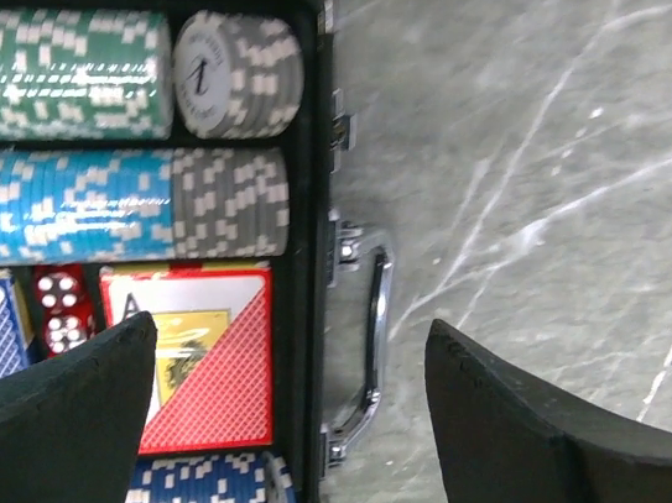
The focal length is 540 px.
- What's the depth of the spot at <369, 462> in this frame (cm)?
= 29.9
- Please report the distance between the lens and the spot at <399, 287>. (in cm)
= 25.8
- Is the spot at <277, 431> nearer to the camera than the spot at <8, 193>, or the other way round?
= spot at <8, 193>
- how far is it the spot at <8, 193> to the spot at <399, 287>
(in cm)
= 16.7
- Checking: how far is the spot at <369, 462> from the spot at <277, 431> (cm)?
= 7.6
- Looking from the camera, how much further away is the spot at <472, 225> than the spot at <297, 141> (cm)?
= 7.1
